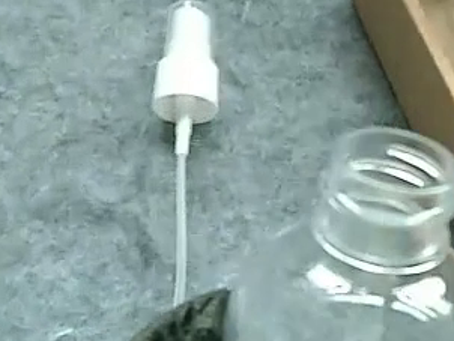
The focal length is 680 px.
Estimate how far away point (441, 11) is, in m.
0.288
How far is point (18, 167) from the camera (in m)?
0.232
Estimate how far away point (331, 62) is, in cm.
27.0
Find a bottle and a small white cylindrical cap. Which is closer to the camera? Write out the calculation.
Bottle: pixel (357, 338), depth ~ 10.7 cm
Small white cylindrical cap: pixel (187, 72), depth ~ 23.4 cm
Comparison: 10.7 < 23.4
Closer: bottle
